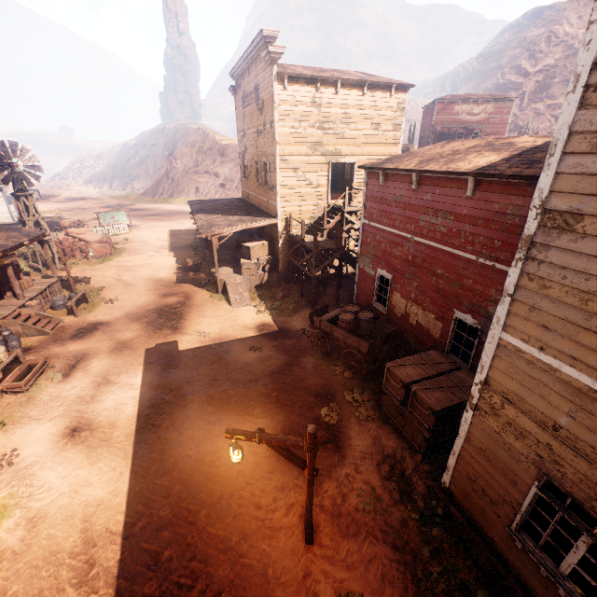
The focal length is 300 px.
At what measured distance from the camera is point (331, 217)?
61.0 ft

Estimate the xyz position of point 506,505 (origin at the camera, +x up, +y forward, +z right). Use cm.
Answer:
(-350, 506, 353)

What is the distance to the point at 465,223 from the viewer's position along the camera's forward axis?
824 centimetres

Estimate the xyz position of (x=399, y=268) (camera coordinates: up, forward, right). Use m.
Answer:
(1.13, 11.09, 3.76)

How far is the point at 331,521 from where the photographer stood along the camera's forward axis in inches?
269

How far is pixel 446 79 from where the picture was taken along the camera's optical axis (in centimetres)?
7938

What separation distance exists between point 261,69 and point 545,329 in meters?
18.2

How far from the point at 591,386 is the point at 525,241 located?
198 centimetres

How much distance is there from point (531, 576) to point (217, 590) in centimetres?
553

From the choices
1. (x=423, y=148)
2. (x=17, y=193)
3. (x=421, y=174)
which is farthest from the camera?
(x=17, y=193)

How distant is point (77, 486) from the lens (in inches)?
298

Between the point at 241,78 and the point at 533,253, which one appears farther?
the point at 241,78

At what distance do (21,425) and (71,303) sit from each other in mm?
7400

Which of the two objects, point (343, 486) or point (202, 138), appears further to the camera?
point (202, 138)

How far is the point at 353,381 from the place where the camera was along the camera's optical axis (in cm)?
1107

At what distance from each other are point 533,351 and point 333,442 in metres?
6.10

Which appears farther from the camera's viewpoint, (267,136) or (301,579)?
(267,136)

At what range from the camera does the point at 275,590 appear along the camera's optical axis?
5738 millimetres

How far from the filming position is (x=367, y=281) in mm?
13180

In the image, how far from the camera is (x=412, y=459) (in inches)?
303

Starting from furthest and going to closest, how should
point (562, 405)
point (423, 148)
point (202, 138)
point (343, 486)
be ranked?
1. point (202, 138)
2. point (423, 148)
3. point (343, 486)
4. point (562, 405)

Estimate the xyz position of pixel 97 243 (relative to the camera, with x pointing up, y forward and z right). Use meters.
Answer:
(4.41, 24.14, -16.26)

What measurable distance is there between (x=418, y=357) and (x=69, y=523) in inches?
390
